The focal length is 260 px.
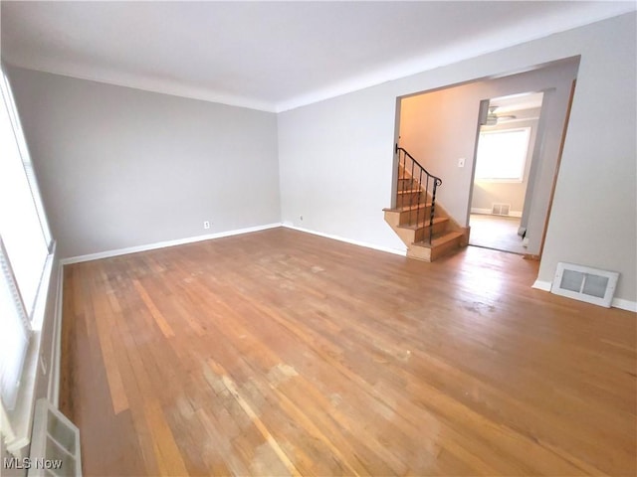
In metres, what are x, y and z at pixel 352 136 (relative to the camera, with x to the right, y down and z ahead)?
(0.54, -1.62, 4.08)

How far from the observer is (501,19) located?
2305 mm

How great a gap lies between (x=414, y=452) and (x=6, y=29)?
4526 mm

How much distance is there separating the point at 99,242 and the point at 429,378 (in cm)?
444

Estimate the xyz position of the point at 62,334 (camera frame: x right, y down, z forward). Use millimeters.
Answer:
(-1995, 748, 2002)

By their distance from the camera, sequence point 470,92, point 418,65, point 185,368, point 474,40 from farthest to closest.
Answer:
point 470,92, point 418,65, point 474,40, point 185,368

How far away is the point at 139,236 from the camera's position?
402 centimetres

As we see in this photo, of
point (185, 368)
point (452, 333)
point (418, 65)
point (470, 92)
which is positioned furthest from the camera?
point (470, 92)

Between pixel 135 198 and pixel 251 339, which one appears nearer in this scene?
pixel 251 339

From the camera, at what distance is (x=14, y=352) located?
1.09 metres

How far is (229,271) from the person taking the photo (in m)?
3.22

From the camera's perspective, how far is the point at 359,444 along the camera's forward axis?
118 cm

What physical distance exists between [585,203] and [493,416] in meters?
2.21

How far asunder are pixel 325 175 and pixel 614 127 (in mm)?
3433

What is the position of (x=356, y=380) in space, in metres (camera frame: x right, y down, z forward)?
(0.23, 0.85, 1.54)

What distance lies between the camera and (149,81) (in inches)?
146

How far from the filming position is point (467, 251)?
3.92 metres

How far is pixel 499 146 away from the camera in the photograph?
275 inches

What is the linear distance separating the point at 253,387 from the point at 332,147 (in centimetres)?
384

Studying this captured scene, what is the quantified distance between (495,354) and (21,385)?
8.23ft

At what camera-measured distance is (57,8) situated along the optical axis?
208cm

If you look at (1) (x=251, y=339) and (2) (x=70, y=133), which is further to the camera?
(2) (x=70, y=133)

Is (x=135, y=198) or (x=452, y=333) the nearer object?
(x=452, y=333)
